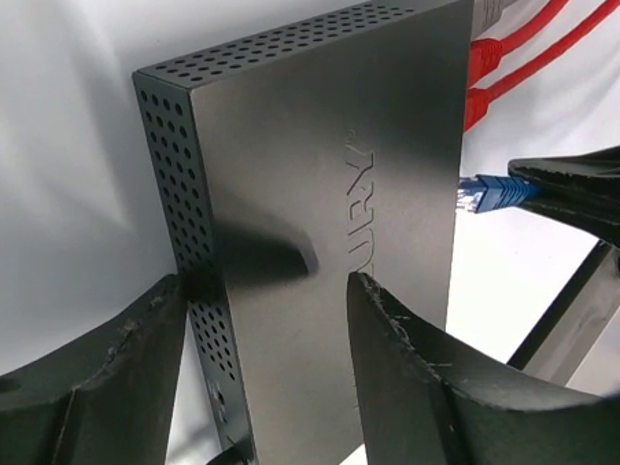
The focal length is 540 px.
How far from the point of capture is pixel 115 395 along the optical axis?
8.1 cm

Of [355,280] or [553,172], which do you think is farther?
[553,172]

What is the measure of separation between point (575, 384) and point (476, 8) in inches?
19.22

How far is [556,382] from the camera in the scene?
1.595 feet

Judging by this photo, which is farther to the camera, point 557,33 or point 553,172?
point 557,33

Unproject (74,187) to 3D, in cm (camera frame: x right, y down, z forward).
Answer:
(-5.3, -1.0, 11.8)

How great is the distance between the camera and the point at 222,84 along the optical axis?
10.9 centimetres

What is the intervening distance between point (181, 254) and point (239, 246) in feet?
0.061

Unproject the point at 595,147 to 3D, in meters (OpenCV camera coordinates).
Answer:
(0.182, -0.054, 0.352)

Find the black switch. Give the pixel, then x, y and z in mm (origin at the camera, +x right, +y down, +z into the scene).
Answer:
[323, 163], at (3, -18, 140)

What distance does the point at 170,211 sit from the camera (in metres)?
0.133

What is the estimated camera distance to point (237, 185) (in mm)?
124

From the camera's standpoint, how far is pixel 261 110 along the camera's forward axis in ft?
0.392

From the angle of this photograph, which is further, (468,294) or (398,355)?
(468,294)

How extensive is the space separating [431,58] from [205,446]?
14.5 centimetres

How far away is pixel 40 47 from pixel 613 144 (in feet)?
1.232

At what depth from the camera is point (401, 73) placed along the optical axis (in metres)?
0.147

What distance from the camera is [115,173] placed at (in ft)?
0.406
